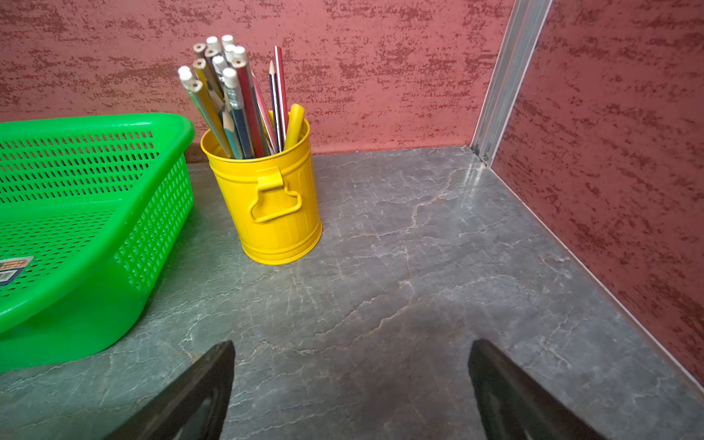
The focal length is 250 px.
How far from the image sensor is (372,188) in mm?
350

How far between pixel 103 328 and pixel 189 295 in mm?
60

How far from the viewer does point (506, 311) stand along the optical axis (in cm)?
21.6

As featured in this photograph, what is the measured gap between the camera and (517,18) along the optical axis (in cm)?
34.8

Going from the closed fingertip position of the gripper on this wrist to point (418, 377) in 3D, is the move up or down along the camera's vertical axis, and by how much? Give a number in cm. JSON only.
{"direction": "down", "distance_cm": 6.0}

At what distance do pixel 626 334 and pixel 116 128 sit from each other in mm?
543

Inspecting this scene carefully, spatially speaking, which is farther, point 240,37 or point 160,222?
point 240,37

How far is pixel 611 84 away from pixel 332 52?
0.337 meters

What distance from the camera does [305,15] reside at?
13.25 inches

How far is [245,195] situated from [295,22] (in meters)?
0.272

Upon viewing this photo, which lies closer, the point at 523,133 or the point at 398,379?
the point at 398,379

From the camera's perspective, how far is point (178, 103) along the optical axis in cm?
39.0

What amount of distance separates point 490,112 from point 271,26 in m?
0.368

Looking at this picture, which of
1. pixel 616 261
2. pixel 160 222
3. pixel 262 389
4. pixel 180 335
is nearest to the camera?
pixel 262 389

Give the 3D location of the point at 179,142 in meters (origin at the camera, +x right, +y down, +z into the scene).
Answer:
(-0.165, -0.067, 0.242)

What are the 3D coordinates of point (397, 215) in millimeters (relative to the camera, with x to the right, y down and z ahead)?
(62, 0, 308)

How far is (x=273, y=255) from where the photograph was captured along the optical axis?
0.248 metres

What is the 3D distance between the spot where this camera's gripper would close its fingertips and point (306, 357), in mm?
116

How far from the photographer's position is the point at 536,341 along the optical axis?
0.650 feet

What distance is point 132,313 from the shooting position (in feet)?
0.661

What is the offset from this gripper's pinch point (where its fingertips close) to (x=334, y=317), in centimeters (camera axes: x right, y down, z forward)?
(-1.2, 3.2, 12.0)

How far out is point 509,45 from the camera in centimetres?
36.7

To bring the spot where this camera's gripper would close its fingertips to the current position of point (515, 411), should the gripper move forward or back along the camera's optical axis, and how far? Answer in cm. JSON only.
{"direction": "back", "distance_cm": 2.5}

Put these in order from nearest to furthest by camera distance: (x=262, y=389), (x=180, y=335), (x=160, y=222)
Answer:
(x=262, y=389) → (x=180, y=335) → (x=160, y=222)

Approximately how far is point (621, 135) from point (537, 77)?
0.145 meters

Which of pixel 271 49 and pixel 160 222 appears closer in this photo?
pixel 160 222

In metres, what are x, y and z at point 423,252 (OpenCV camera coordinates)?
(0.082, 0.036, 0.266)
